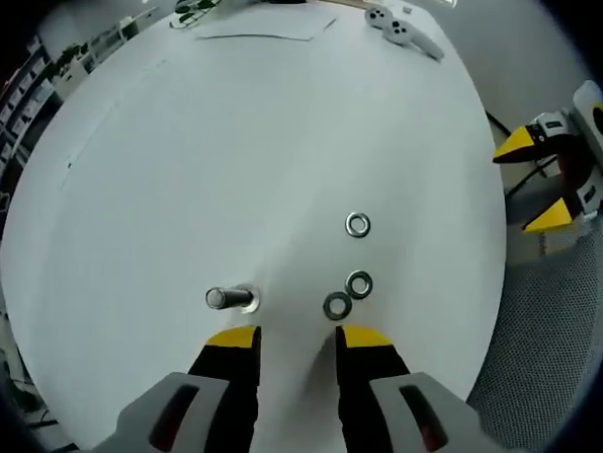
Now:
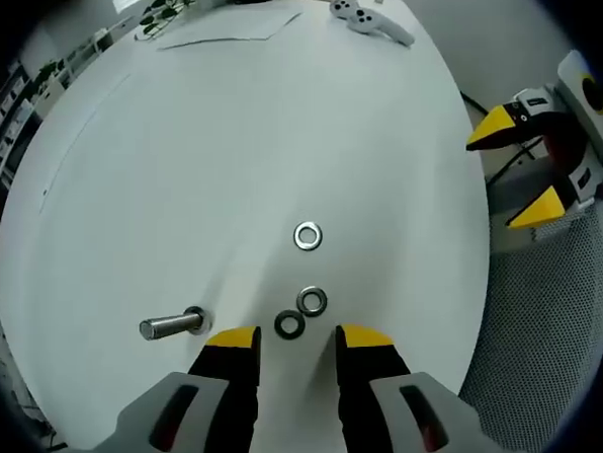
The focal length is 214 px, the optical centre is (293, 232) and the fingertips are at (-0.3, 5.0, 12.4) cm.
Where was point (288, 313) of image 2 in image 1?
[336, 294]
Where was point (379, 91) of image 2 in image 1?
[413, 101]
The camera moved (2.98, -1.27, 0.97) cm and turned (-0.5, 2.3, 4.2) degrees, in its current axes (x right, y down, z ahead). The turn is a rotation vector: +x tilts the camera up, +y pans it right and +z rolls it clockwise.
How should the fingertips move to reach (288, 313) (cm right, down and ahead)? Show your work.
Same point in image 1: (336, 294)
Lens distortion: too large to triangulate
Depth ≈ 12.8 cm
Right of the camera ≈ -0.3 cm
Down from the camera ≈ 5.1 cm
Offset = (right, down, depth) - fingertips = (-0.3, 5.1, 12.8) - (-0.3, 5.0, 12.4) = (0.0, 0.1, 0.4) cm
Would the fingertips close on that exact spot? yes
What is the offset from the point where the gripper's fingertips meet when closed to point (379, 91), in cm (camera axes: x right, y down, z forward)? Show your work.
Same point in image 1: (413, 101)
Lens distortion: too large to triangulate
Depth ≈ 19.1 cm
Right of the camera ≈ 9.9 cm
Down from the camera ≈ -16.0 cm
Offset = (right, down, depth) - fingertips = (9.9, -16.0, 19.1) - (-0.3, 5.0, 12.4) = (10.2, -21.0, 6.7) cm
Would the fingertips close on that exact spot? no
